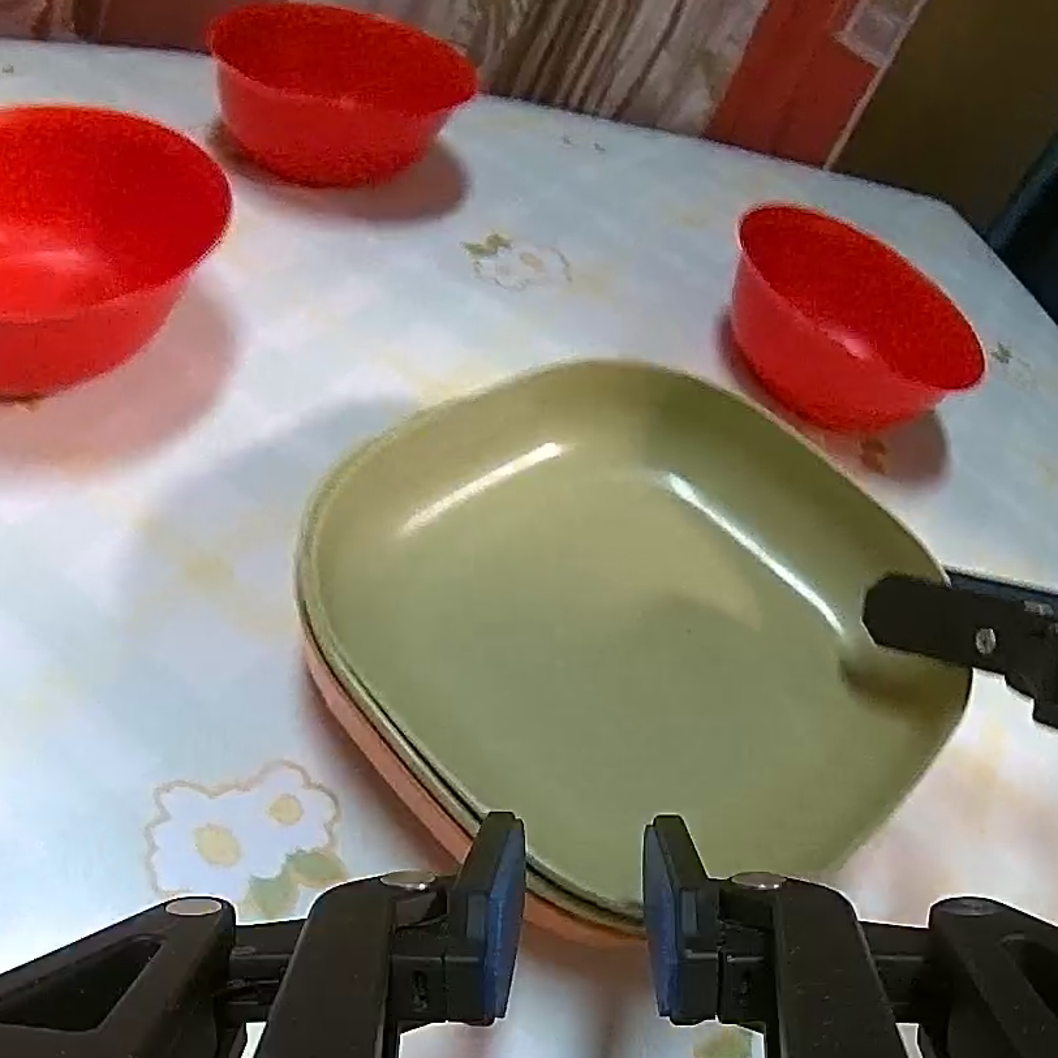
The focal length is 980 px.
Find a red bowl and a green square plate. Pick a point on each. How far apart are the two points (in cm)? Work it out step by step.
Red bowl: pixel (28, 245), depth ≈ 26.2 cm
Green square plate: pixel (585, 586), depth ≈ 23.9 cm
Difference across the image ≈ 20.9 cm
Depth difference = 26.2 - 23.9 = 2.3 cm
Total distance = √(difference across the image² + depth difference²) = √(20.9² + 2.3²) = 21.0 cm
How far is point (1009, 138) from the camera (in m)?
0.678
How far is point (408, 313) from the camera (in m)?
0.322
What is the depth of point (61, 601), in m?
0.210
